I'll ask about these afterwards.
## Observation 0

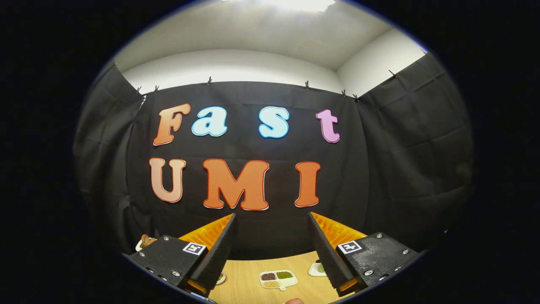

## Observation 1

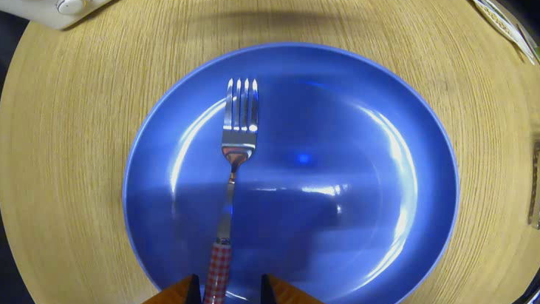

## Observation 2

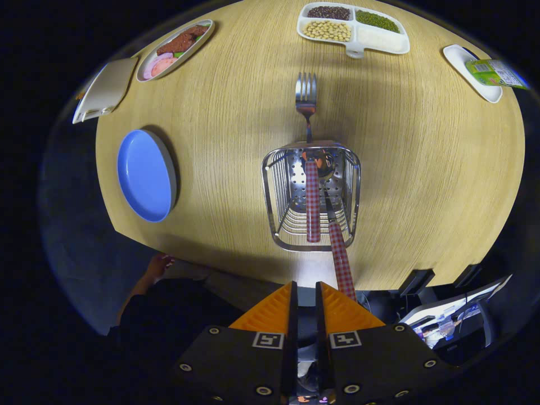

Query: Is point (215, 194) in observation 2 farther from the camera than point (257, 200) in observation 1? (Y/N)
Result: Y
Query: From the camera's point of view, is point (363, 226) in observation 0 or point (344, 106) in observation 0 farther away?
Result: point (344, 106) in observation 0
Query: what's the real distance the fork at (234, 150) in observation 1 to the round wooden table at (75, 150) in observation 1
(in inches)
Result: 6.0
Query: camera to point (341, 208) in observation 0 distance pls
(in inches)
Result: 29.0
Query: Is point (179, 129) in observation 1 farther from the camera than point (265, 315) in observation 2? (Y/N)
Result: Y
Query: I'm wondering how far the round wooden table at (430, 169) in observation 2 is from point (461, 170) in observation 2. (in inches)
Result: 2.4
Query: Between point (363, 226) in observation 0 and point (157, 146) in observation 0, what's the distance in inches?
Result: 60.0
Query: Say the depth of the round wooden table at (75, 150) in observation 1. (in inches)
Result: 6.6
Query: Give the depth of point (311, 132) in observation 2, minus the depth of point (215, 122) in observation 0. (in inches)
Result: -20.9
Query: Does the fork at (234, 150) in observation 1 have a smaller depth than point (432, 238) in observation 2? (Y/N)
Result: Y
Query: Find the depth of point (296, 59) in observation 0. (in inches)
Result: 60.4
